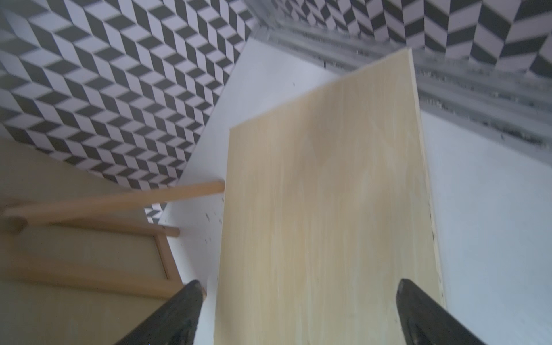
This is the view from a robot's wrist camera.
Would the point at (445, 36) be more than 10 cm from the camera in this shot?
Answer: Yes.
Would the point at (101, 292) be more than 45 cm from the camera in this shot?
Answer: No.
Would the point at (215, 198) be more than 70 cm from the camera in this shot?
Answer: No.
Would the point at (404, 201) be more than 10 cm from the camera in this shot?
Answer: Yes.
